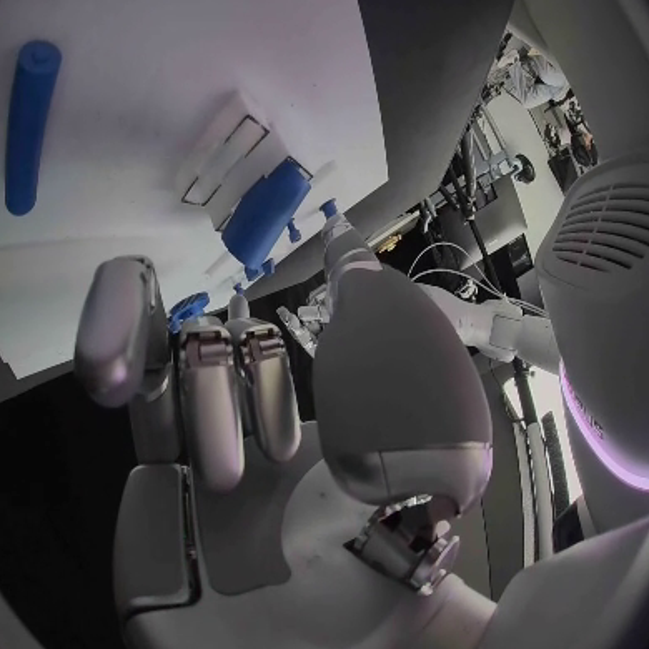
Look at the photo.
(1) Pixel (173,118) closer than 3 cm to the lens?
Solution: No.
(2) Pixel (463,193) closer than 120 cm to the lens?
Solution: Yes.
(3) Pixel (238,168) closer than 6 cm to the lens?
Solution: No.
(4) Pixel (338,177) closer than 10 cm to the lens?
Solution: No.
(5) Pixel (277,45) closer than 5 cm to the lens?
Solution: No.
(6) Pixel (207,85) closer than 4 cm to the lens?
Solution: No.
